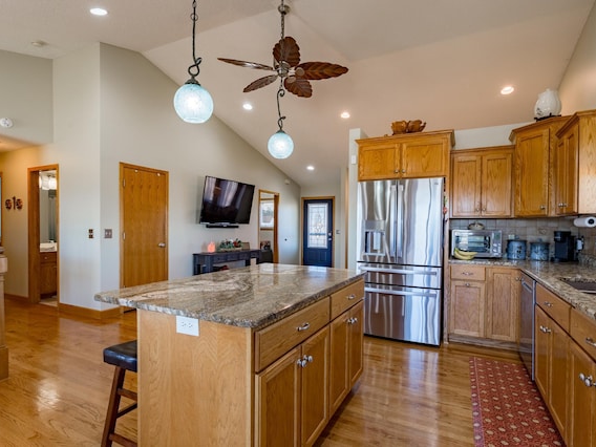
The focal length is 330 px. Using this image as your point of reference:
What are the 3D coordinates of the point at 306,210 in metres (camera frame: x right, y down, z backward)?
(0.26, -0.37, -9.37)

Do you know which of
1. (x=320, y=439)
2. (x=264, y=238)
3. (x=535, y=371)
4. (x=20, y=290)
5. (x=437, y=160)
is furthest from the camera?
(x=264, y=238)

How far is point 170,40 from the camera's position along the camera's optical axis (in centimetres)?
437

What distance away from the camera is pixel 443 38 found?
3671 mm

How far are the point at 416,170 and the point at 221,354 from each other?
2.99 meters

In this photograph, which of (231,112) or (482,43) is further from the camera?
(231,112)

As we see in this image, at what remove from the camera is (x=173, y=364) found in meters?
1.46

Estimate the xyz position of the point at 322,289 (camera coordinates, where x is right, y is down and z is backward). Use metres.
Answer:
(0.14, 0.37, -1.84)

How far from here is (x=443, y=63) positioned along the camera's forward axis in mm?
4064

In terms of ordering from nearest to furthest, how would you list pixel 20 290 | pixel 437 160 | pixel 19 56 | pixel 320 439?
1. pixel 320 439
2. pixel 437 160
3. pixel 19 56
4. pixel 20 290

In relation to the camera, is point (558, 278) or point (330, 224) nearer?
point (558, 278)

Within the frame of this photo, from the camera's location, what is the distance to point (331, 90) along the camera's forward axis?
4929 mm

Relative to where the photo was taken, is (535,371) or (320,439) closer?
(320,439)

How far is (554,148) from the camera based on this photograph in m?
3.00

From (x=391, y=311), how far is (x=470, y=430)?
1.59 metres

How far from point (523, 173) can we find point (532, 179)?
0.14 m

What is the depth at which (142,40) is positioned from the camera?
4.33 m

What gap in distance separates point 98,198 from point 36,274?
2047 millimetres

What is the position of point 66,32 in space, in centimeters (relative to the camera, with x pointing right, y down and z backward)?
(-274, -227, -395)

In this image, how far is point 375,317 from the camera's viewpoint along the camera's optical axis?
368 centimetres

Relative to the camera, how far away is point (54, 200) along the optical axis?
6222 mm

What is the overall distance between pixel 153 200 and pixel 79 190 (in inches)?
37.7

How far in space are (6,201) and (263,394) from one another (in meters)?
6.31
